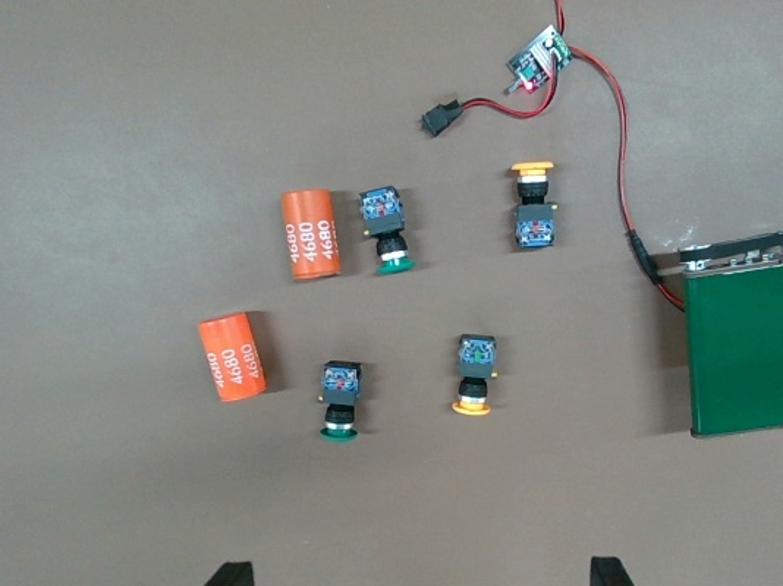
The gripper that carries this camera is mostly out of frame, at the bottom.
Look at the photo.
Measured along the approach axis, the fingertips are short of the orange cylinder near [305, 211] by 37 centimeters.
To point right at the orange cylinder near [305, 211], I need to shift 13 centimeters left and 16 centimeters up.
